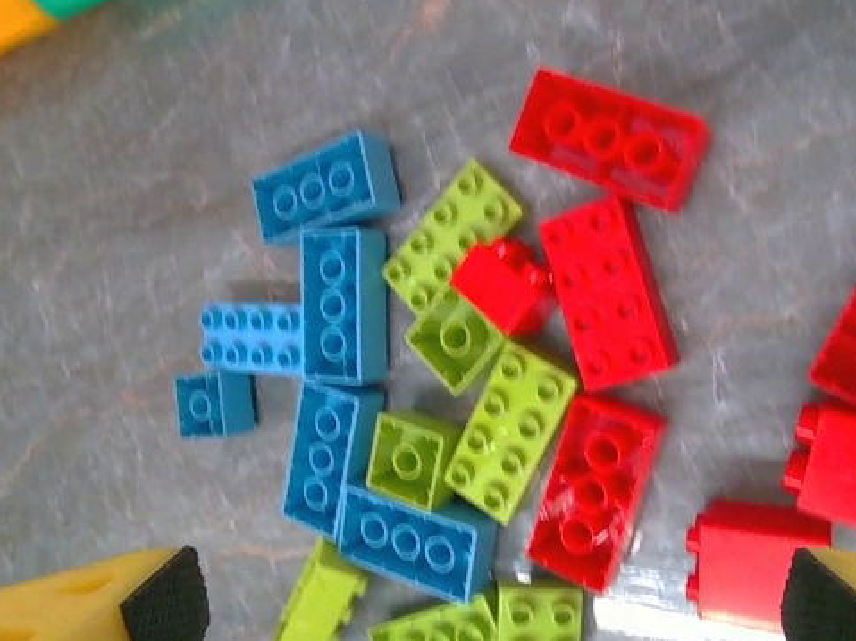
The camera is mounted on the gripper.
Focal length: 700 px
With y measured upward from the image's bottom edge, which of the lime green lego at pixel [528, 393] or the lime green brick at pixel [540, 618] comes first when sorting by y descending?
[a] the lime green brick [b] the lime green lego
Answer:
b
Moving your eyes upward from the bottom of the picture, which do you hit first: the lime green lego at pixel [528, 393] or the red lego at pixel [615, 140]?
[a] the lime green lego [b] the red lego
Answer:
a
